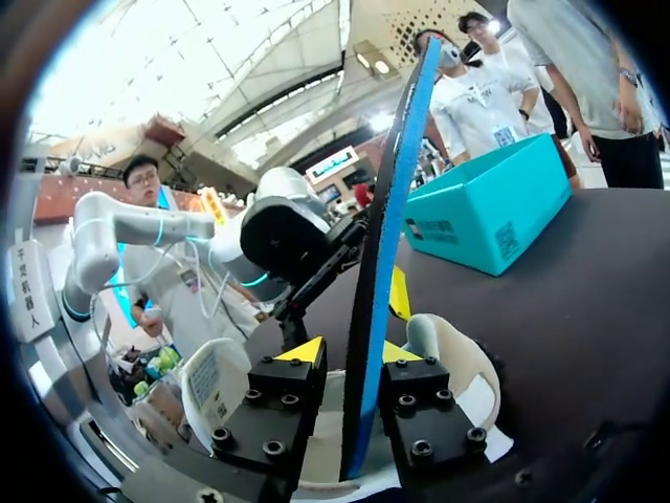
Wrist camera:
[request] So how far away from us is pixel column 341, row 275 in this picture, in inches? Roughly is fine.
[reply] approx. 32 in
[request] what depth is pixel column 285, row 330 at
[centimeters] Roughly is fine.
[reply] approx. 21 cm
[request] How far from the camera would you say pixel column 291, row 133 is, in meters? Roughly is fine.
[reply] approx. 6.17 m
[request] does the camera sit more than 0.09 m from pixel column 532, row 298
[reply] yes
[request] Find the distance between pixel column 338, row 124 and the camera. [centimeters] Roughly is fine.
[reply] approx. 627 cm
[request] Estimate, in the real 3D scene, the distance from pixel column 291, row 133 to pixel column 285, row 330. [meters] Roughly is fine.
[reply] approx. 7.46 m
